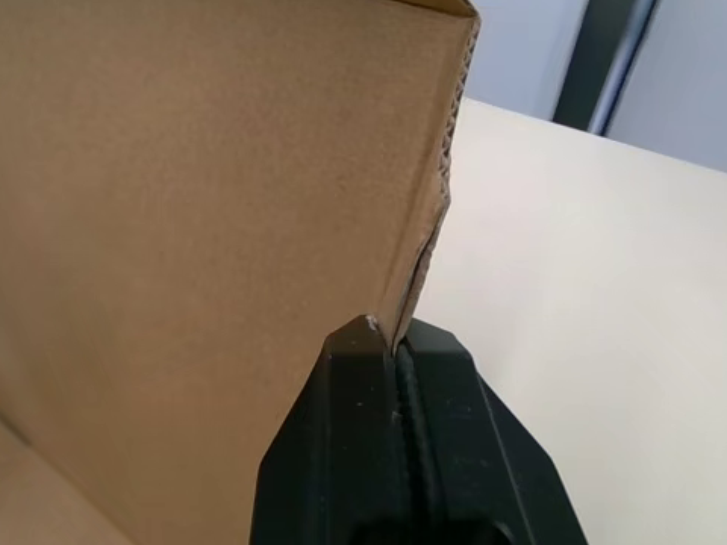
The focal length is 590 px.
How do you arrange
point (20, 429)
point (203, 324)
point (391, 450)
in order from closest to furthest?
point (391, 450), point (203, 324), point (20, 429)

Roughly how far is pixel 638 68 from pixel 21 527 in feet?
2.373

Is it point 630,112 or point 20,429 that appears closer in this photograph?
point 20,429

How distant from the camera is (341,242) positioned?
12.2 cm

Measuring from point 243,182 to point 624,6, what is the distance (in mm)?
645

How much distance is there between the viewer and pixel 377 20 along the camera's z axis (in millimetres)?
107

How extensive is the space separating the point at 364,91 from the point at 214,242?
0.175 ft

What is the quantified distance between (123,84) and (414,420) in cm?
11.9

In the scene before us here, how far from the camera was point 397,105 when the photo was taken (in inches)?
4.29

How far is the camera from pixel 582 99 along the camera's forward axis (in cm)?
71.0

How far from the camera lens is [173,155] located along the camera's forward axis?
14.1cm

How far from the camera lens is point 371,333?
0.276ft

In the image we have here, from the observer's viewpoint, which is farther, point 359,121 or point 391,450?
point 359,121

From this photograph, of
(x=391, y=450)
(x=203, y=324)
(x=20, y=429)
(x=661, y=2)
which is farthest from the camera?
(x=661, y=2)

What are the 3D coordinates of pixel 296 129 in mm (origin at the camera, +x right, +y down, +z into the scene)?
(-14, -29, 122)

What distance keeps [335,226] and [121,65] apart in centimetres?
7.1

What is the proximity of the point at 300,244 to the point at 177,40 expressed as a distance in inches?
2.18

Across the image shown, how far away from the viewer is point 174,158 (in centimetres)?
14.1

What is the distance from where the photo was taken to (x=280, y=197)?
5.01 inches

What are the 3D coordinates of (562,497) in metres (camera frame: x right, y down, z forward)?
(0.021, 0.024, 0.063)

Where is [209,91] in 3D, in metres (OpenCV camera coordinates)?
(-0.035, -0.040, 0.131)

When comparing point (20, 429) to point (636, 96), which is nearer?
point (20, 429)

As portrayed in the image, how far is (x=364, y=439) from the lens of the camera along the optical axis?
0.210 ft
